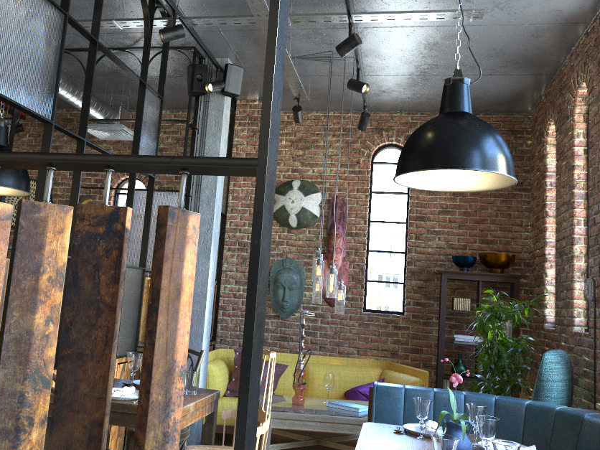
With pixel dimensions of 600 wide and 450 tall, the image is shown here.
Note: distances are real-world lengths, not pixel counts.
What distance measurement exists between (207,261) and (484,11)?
2.81 m

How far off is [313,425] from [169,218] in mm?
4145

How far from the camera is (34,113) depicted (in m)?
2.97

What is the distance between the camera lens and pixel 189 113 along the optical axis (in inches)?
203

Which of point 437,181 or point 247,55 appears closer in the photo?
point 437,181

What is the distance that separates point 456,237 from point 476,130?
12.7ft

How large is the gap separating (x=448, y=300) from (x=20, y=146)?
5.17m

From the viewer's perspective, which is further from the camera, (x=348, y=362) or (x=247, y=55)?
(x=348, y=362)

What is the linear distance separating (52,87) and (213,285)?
2583mm

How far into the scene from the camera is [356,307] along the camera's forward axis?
6.50 meters

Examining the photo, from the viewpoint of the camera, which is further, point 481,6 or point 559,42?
point 559,42

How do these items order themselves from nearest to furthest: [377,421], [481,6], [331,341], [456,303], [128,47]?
1. [377,421]
2. [481,6]
3. [128,47]
4. [456,303]
5. [331,341]

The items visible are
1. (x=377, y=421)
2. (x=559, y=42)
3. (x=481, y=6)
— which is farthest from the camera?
(x=559, y=42)

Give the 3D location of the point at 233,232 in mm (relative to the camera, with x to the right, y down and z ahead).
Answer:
(-679, 80, 6433)

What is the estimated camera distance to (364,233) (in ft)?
21.6

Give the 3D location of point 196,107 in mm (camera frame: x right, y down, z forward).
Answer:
(-905, -1025, 5424)

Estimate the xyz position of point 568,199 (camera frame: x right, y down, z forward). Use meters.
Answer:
(2.00, -0.19, 4.87)

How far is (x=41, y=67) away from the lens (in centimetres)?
304

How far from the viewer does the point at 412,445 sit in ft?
9.97

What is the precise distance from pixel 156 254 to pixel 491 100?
601 cm

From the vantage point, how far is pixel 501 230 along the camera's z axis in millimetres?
6386

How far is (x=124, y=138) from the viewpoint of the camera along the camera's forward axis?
264 inches

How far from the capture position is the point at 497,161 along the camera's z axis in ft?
8.75
